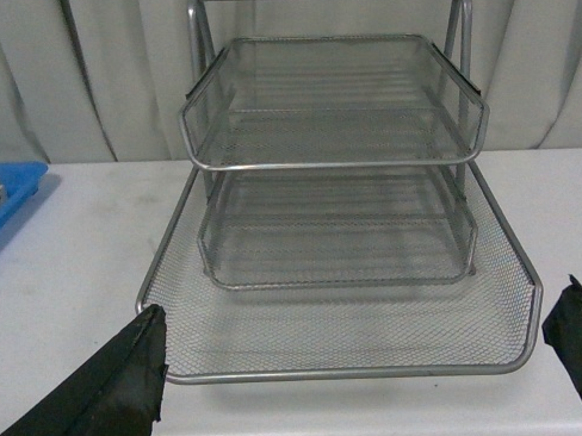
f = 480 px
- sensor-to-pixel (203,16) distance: 51 centimetres.
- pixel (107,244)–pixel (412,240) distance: 36 centimetres.
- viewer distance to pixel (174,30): 59 centimetres.
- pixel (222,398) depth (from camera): 38 centimetres.
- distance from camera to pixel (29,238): 59 centimetres.
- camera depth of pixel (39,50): 61 centimetres.
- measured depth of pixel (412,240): 54 centimetres.
